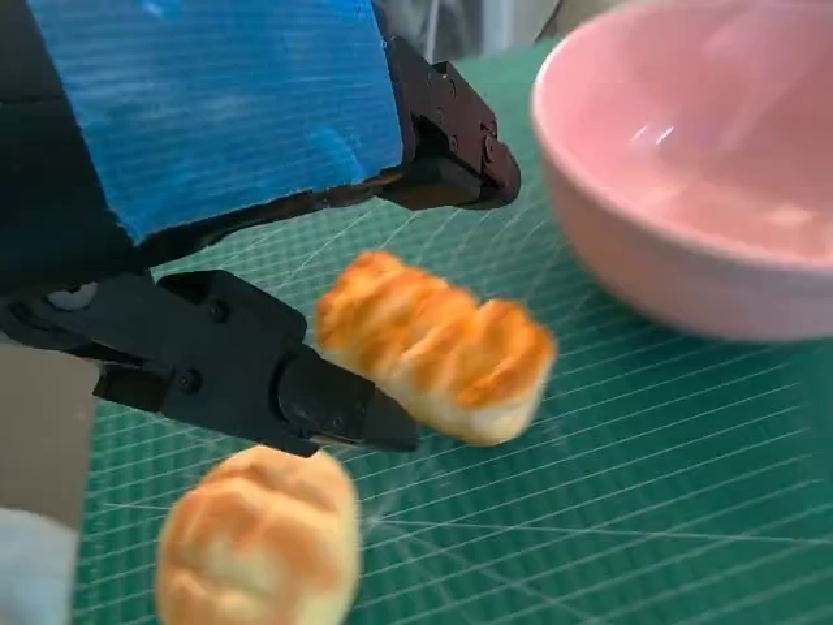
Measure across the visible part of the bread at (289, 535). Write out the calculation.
True span ~ 6.9 cm
Edges: (162, 535), (358, 535)
Span in pixels = 358 - 162 = 196 px
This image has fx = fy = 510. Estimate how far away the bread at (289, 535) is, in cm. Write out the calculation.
Distance = focal length * true span / span in pixels = 510 * 6.9 / 196 = 18.0 cm
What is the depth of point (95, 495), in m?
0.228
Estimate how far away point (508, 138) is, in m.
0.373
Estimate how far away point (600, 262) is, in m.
0.210
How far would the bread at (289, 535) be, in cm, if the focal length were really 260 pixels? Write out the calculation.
Distance = focal length * true span / span in pixels = 260 * 6.9 / 196 = 9.2 cm
